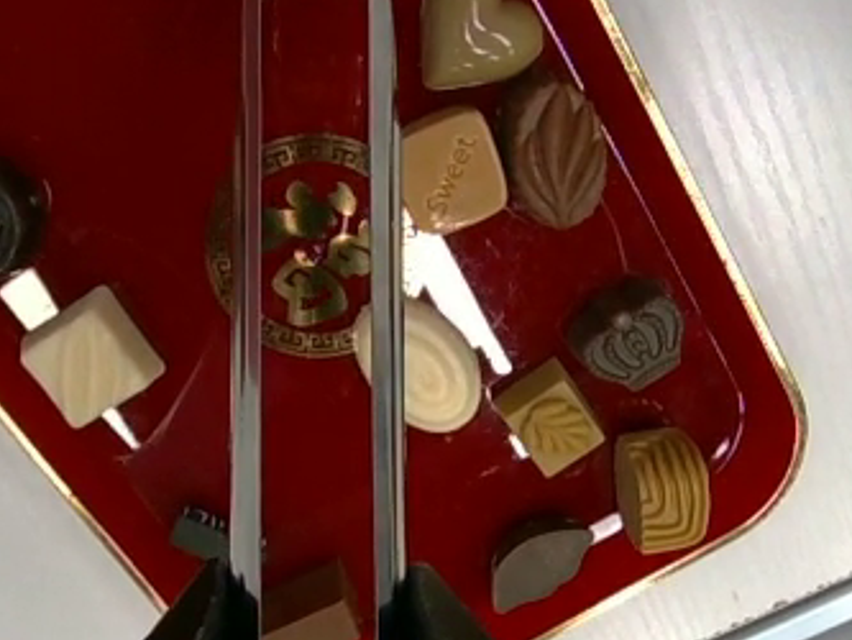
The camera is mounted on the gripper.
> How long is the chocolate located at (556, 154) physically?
Best guess, 3 cm.
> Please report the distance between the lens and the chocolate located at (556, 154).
I'd say 22 cm.
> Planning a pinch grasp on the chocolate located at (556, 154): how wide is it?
I'd say 2 cm.
